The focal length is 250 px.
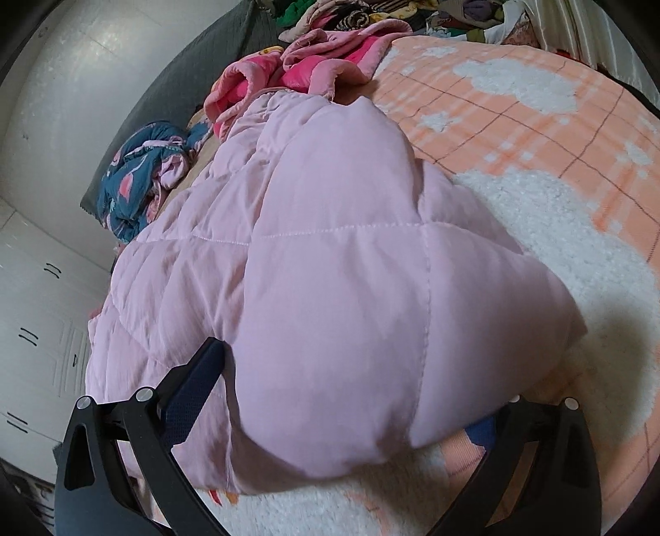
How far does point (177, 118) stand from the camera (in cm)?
128.4

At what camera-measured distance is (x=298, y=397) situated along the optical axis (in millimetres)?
74

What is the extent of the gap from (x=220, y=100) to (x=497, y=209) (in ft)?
2.107

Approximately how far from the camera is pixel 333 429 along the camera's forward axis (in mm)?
69

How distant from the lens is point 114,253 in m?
1.881

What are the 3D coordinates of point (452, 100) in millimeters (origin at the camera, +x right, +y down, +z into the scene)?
(116, -159, 176)

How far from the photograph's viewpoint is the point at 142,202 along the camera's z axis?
85.5 centimetres

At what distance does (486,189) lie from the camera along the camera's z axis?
0.126m

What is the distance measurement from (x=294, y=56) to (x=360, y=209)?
500mm

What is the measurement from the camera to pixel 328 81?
0.232 m

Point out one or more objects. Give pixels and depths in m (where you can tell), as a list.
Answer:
- dark grey headboard (185, 74)
- teal patterned cloth (140, 173): 0.801 m
- bright pink fleece garment (297, 69): 0.323 m
- peach-and-white checked fleece blanket (536, 123)
- pale pink quilted puffer jacket (330, 268)

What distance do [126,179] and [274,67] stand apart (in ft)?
2.986

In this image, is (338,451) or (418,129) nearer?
(338,451)

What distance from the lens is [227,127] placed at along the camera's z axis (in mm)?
443

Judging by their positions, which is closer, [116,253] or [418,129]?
[418,129]

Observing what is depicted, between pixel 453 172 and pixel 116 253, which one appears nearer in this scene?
pixel 453 172

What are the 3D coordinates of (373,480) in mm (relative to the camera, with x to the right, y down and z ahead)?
(22, 102, 90)
